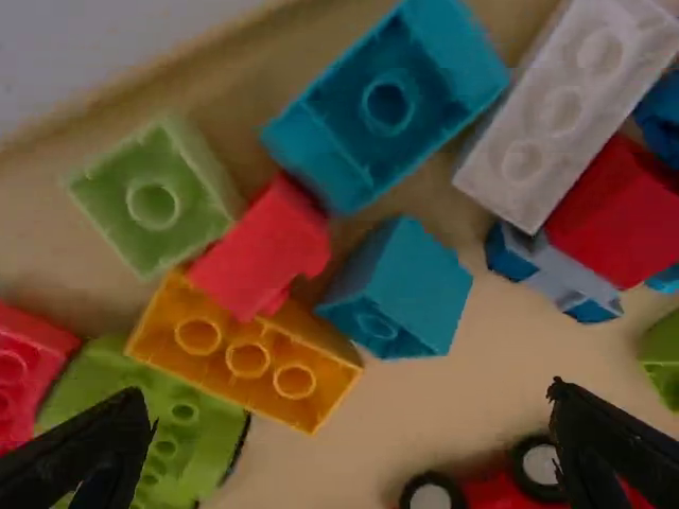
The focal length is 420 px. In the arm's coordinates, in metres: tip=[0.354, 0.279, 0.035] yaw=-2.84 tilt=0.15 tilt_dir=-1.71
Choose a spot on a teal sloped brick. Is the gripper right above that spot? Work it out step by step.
Teal sloped brick: pixel (398, 288)
Where the gripper would land: (342, 330)
Offset right in the image ≈ 0.015 m
Offset up in the image ≈ 0.018 m
Image right, in the arm's axes = (cos(yaw), sin(yaw)) = (cos(-2.84), sin(-2.84)) = (-0.955, -0.297)
Image up, in the arm's axes = (-sin(yaw), cos(yaw)) = (0.297, -0.955)
Move = offset right × image right + offset up × image up = 0.015 × (-0.955, -0.297) + 0.018 × (0.297, -0.955) = (-0.009, -0.022) m
New position = tip + move = (0.354, 0.279) + (-0.009, -0.022) = (0.345, 0.257) m
Length of the move = √((-0.009)² + (-0.022)²) = 0.024 m
Lined up (within 0.02 m)? 0.024 ≥ 0.02, so no
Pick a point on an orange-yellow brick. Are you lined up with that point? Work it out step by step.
Orange-yellow brick: pixel (248, 363)
Where the gripper would land: (342, 330)
Offset right in the image ≈ -0.029 m
Offset up in the image ≈ -0.008 m
Image right, in the arm's axes = (cos(yaw), sin(yaw)) = (cos(-2.84), sin(-2.84)) = (-0.955, -0.297)
Image up, in the arm's axes = (-sin(yaw), cos(yaw)) = (0.297, -0.955)
Move = offset right × image right + offset up × image up = -0.029 × (-0.955, -0.297) + (-0.008) × (0.297, -0.955) = (0.025, 0.016) m
New position = tip + move = (0.354, 0.279) + (0.025, 0.016) = (0.379, 0.295) m
Length of the move = √(0.025² + 0.016²) = 0.030 m
Lined up (within 0.02 m)? 0.030 ≥ 0.02, so no
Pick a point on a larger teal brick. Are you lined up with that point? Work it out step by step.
Larger teal brick: pixel (385, 103)
Where the gripper would land: (342, 330)
Offset right in the image ≈ 0.011 m
Offset up in the image ≈ 0.067 m
Image right, in the arm's axes = (cos(yaw), sin(yaw)) = (cos(-2.84), sin(-2.84)) = (-0.955, -0.297)
Image up, in the arm's axes = (-sin(yaw), cos(yaw)) = (0.297, -0.955)
Move = offset right × image right + offset up × image up = 0.011 × (-0.955, -0.297) + 0.067 × (0.297, -0.955) = (0.009, -0.067) m
New position = tip + move = (0.354, 0.279) + (0.009, -0.067) = (0.363, 0.212) m
Length of the move = √(0.009² + (-0.067)²) = 0.068 m
Lined up (within 0.02 m)? 0.068 ≥ 0.02, so no
